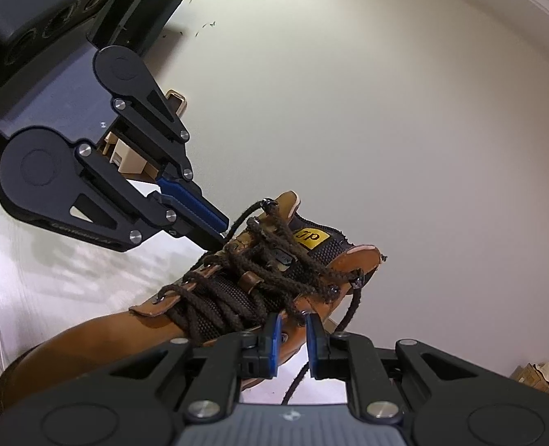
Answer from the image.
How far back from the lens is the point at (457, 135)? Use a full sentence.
The distance from the camera to the point at (457, 135) is 1.50 m.
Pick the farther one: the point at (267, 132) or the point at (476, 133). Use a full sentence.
Between the point at (267, 132) and the point at (476, 133), the greater distance from the camera belongs to the point at (267, 132).
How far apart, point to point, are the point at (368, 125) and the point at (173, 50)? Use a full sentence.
The point at (368, 125) and the point at (173, 50) sit about 1.68 m from each other.
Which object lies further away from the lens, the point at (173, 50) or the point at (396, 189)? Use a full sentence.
Out of the point at (173, 50) and the point at (396, 189), the one further from the camera is the point at (173, 50).
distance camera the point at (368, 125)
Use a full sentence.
The distance between the lens and the point at (368, 125) is 1.69 m.
